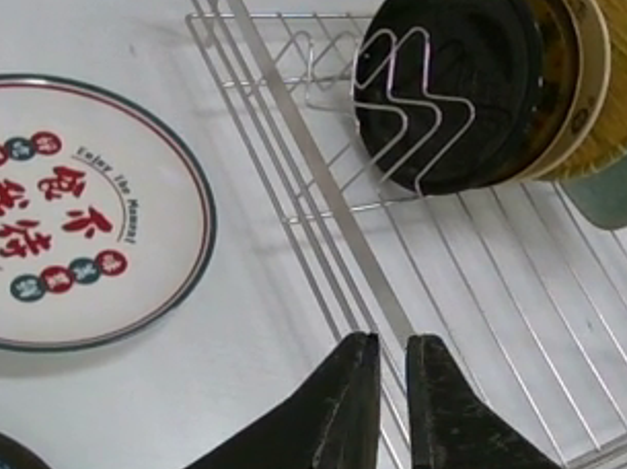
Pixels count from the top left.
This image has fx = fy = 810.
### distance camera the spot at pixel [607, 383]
~20.4 inches

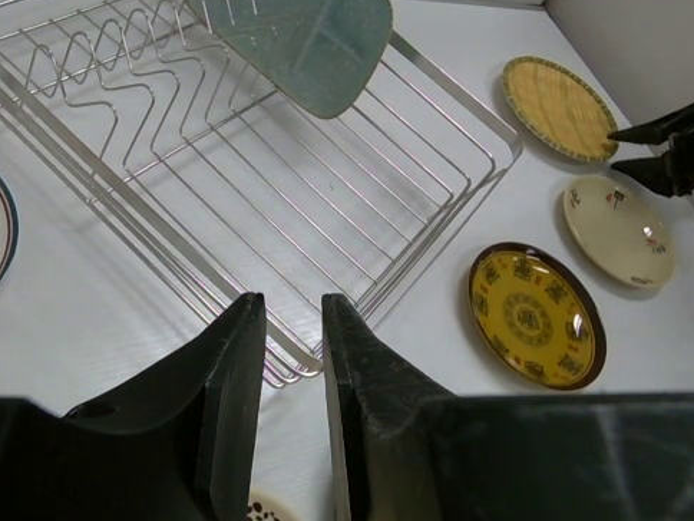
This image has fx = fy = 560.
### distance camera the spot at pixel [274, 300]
~17.3 inches

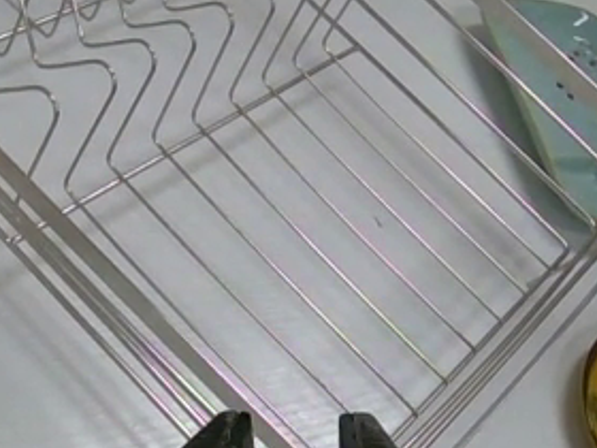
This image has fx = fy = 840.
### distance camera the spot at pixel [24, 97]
~19.1 inches

